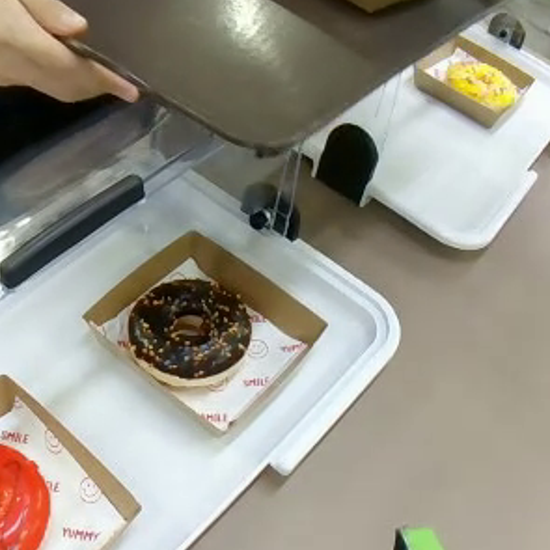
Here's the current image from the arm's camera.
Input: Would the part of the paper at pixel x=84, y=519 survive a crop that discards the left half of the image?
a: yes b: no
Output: b
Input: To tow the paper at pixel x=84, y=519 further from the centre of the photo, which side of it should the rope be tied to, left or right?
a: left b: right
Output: a
